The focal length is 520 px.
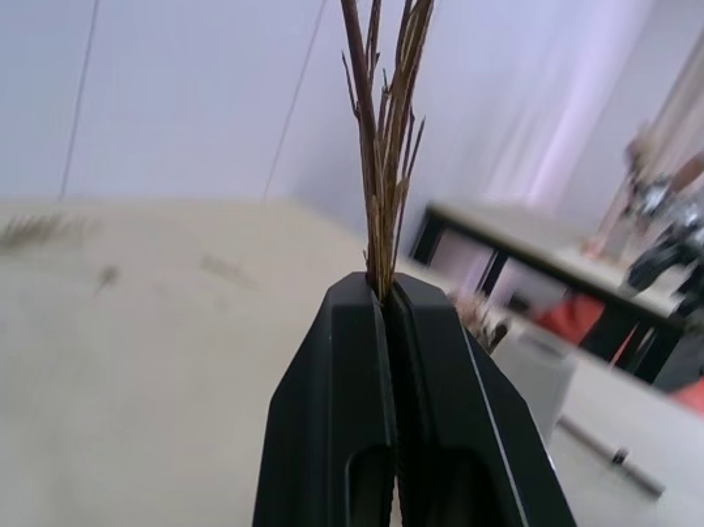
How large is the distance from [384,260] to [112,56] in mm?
609

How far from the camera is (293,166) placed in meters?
0.90

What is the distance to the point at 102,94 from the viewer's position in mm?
590

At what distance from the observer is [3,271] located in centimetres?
42.3

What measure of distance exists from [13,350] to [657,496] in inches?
21.16

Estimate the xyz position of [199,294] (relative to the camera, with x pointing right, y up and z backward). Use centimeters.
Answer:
(-14.9, -3.0, -50.3)

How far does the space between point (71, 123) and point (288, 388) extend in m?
0.63

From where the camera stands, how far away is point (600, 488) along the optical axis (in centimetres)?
44.6

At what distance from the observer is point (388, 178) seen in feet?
0.28

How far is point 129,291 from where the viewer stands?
0.46 metres

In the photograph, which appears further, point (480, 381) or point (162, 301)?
point (162, 301)

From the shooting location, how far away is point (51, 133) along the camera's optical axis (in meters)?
0.57

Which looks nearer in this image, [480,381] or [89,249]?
[480,381]

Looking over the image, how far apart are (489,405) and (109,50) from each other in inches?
25.16

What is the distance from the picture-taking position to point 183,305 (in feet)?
1.55

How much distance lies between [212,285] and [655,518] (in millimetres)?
449

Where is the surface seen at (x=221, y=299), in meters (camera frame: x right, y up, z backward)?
(-0.129, -0.036, -0.510)

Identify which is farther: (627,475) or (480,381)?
(627,475)

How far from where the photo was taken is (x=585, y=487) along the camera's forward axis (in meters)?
0.44

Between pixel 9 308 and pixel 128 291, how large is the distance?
0.10 m

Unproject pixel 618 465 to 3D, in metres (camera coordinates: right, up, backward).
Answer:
(0.249, -0.190, -0.489)
